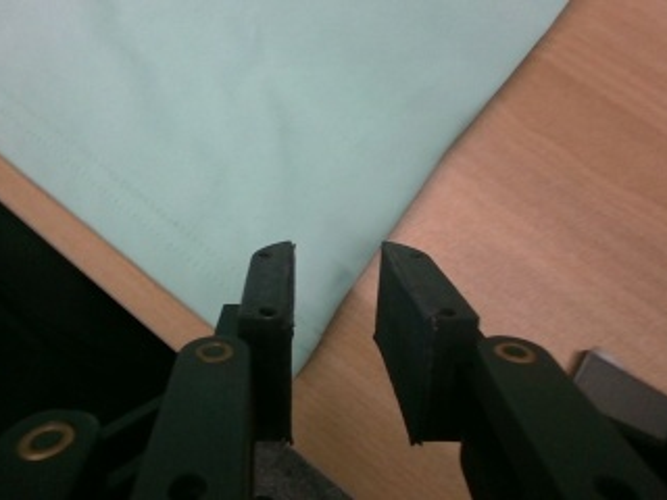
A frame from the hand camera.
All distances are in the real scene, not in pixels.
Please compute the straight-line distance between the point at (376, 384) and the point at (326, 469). 31 mm
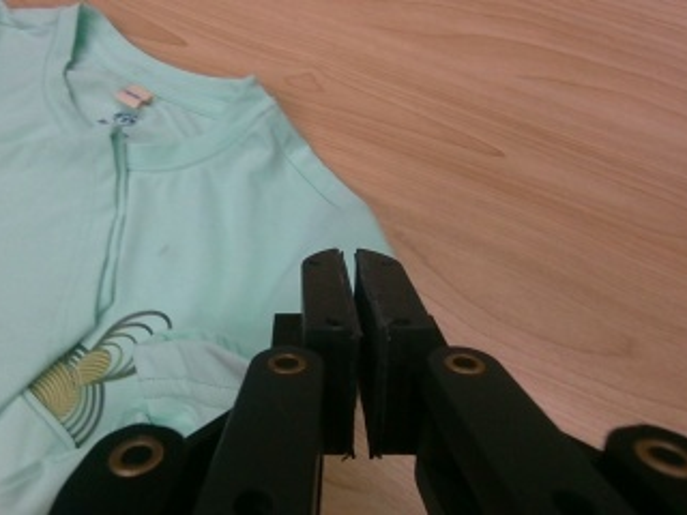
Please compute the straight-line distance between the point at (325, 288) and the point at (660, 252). 168 mm
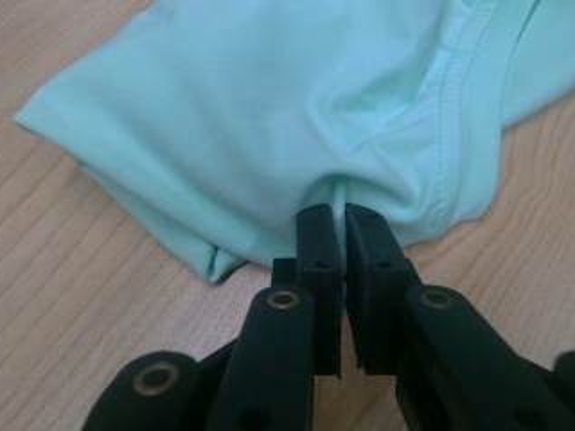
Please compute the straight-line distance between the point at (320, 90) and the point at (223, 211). 46 mm
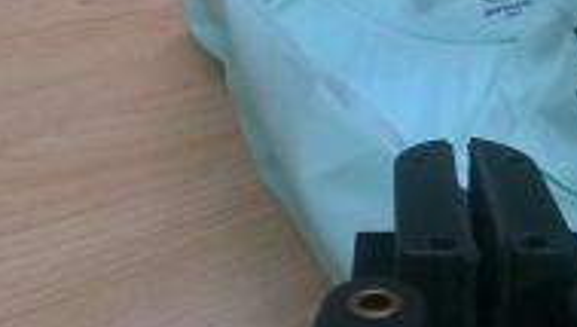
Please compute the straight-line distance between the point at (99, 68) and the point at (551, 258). 168 mm
